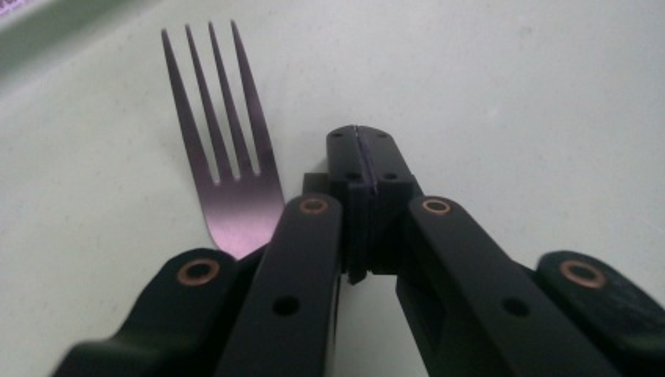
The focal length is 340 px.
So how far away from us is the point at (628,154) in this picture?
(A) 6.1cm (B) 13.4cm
B
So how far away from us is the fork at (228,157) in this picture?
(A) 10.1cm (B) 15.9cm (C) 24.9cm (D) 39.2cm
A
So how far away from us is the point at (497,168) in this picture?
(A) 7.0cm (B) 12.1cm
B
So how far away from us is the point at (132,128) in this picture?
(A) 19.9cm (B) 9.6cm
B
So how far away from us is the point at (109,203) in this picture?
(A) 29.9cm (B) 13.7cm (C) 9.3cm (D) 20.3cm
C
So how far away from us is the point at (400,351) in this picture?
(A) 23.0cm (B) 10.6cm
B
